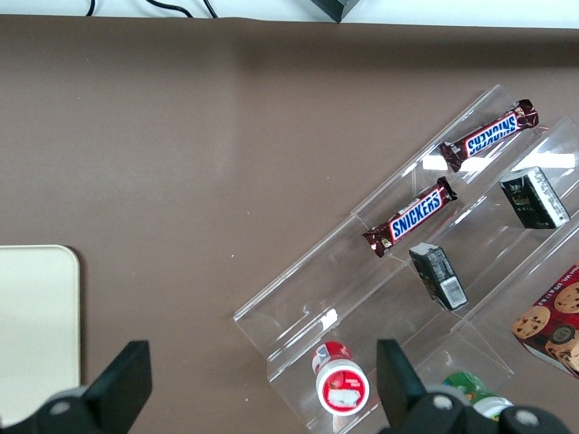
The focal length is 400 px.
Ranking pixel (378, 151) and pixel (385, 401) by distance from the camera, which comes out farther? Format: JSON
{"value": "pixel (378, 151)"}
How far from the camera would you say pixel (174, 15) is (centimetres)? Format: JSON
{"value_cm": 59.8}
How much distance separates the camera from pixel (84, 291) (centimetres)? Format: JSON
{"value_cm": 59.6}
